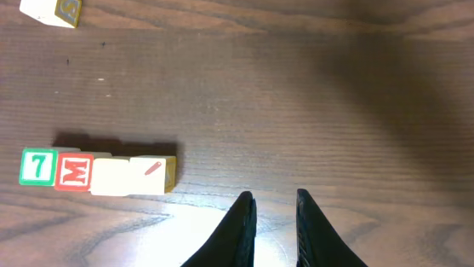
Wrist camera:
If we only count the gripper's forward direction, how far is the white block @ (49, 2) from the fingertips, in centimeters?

18.5

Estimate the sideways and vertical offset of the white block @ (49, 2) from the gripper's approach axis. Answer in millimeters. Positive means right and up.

(-194, 59)

